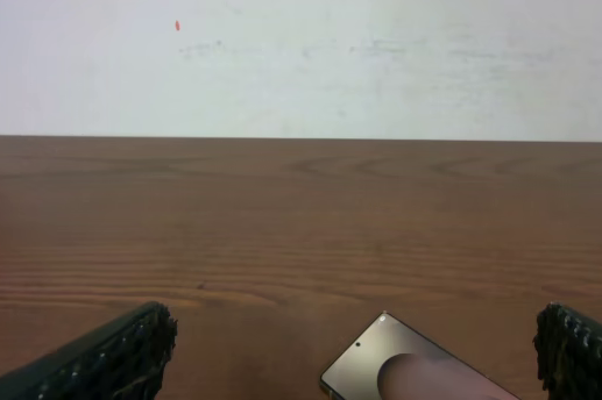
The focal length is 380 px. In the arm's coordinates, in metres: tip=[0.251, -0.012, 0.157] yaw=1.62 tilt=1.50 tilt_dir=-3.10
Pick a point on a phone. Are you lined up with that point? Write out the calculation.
Phone: at (392, 366)
Spot straight below the gripper: below the picture
Error right in the picture ≈ 0.033 m
Error up in the picture ≈ 0.100 m
Picture right, in the arm's axes = (cos(yaw), sin(yaw)) = (cos(1.62), sin(1.62)) = (-0.049, 0.999)
Picture up, in the arm's axes = (-sin(yaw), cos(yaw)) = (-0.999, -0.049)
Move = error right × picture right + error up × picture up = 0.033 × (-0.049, 0.999) + 0.100 × (-0.999, -0.049) = (-0.102, 0.028) m
Target = tip + move = (0.251, -0.012) + (-0.102, 0.028) = (0.149, 0.016) m
Length of the move = √((-0.102)² + 0.028²) = 0.106 m
Lined up (within 0.02 m)? 0.106 ≥ 0.02, so no
